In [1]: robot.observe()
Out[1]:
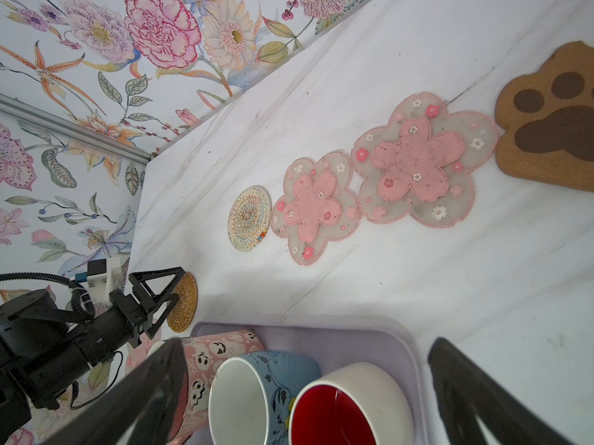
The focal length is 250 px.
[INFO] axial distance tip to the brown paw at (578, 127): 6 in.
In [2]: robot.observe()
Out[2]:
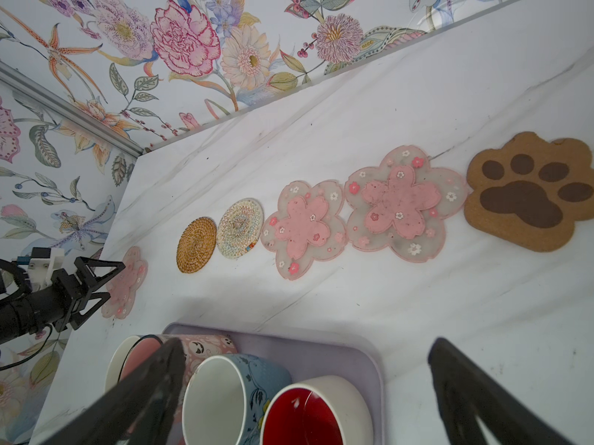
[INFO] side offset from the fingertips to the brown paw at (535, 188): Right 10 in.
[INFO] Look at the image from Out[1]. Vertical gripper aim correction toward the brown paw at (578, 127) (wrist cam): Up.
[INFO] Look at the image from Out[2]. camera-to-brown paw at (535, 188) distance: 10 in.
